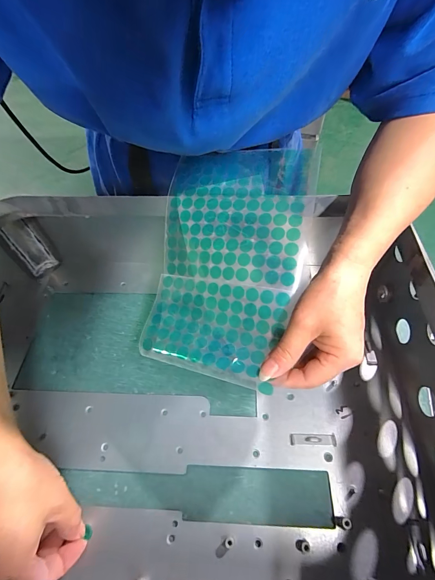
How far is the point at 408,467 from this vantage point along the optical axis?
27.6cm

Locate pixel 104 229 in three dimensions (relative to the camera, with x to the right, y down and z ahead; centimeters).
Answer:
(-15.1, -8.1, 39.9)

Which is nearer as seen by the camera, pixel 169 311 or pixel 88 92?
pixel 88 92

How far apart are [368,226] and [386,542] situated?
258 mm

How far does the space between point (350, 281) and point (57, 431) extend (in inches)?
12.23

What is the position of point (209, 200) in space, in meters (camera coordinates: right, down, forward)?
(-0.007, -0.085, 0.284)

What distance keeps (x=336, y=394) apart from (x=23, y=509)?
0.283m

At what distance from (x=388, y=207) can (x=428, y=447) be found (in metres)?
0.220

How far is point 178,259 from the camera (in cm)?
29.4

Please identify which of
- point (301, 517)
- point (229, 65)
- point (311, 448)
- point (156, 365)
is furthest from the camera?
point (156, 365)

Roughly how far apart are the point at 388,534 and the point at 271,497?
9.8 centimetres

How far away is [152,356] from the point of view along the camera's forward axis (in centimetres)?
28.1

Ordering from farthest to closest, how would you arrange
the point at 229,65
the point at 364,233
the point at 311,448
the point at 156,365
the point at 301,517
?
the point at 156,365 → the point at 311,448 → the point at 301,517 → the point at 364,233 → the point at 229,65

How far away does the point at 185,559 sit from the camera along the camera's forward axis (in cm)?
24.4

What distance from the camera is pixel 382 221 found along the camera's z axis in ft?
0.762

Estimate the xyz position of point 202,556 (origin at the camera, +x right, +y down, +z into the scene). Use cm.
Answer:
(-1.2, 21.8, 24.4)

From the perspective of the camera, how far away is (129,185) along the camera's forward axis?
0.399 m

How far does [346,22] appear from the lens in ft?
0.657

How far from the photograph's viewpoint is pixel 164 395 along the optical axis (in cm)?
32.1

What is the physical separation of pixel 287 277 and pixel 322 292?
0.039 metres

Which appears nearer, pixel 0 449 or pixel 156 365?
pixel 0 449

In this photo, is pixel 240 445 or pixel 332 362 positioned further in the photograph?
pixel 240 445

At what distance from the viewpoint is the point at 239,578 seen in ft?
0.775
